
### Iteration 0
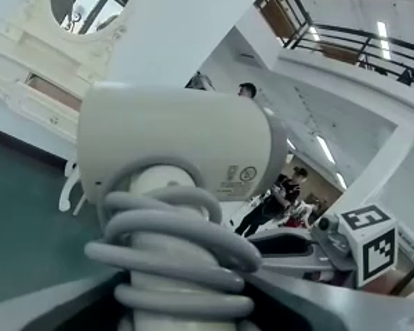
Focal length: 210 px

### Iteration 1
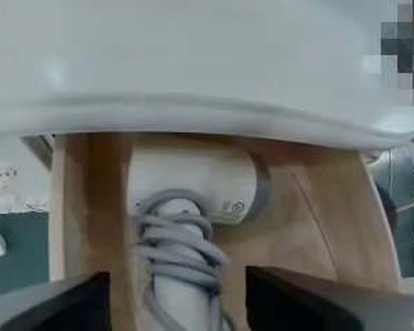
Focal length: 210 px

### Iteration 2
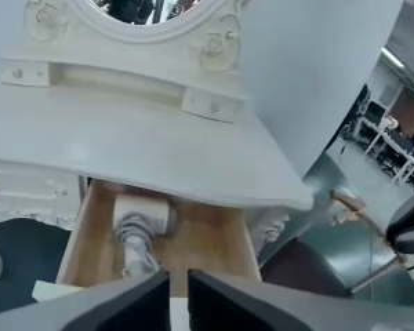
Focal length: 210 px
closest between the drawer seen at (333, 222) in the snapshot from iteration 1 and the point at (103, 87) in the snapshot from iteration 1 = point at (103, 87) in the snapshot from iteration 1
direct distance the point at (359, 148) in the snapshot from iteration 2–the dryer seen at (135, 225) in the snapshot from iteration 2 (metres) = 5.81
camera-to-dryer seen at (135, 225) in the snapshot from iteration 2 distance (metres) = 0.33
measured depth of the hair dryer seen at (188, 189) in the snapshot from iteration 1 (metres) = 0.15
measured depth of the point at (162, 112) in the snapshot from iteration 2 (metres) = 0.55
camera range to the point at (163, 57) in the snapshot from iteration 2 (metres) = 0.58
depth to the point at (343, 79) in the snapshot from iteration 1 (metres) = 0.18
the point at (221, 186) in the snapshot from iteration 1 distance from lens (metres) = 0.16
